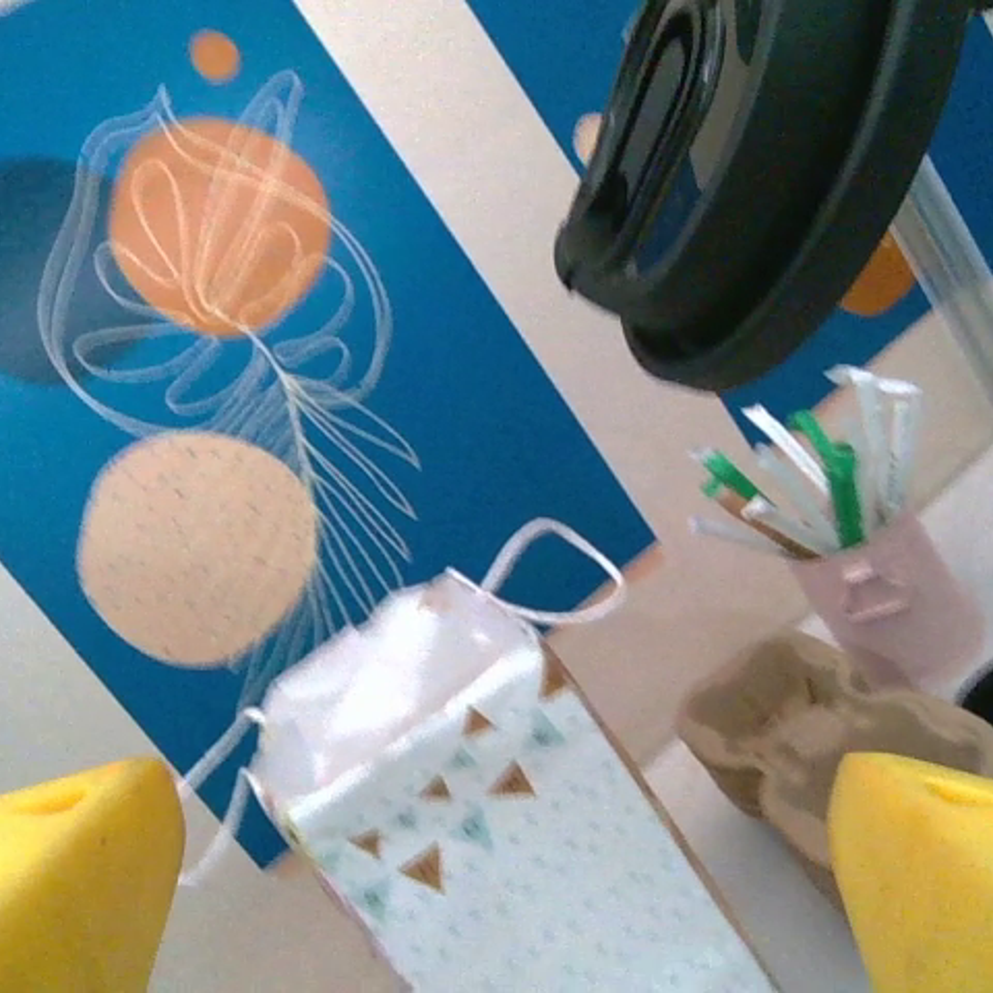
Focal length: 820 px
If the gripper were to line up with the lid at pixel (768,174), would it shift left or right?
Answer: Confirmed: right.
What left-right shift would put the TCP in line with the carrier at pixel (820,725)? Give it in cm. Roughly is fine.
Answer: 18cm right or so.
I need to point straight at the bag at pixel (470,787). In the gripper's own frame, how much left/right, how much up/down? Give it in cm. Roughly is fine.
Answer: Shift 1cm left and 15cm down.
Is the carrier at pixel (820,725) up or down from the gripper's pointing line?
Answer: You'd move down.
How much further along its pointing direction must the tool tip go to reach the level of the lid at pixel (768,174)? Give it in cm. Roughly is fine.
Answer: 5cm forward.
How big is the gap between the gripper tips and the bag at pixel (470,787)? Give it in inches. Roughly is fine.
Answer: About 8in straight-line.
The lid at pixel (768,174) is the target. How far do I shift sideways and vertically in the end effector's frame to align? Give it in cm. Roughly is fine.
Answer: It's 4cm right and 6cm up.
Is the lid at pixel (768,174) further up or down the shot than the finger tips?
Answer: The lid at pixel (768,174) is further up in the shot.
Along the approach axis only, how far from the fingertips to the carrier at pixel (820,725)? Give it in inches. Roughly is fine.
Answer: 11in in the pointing direction.
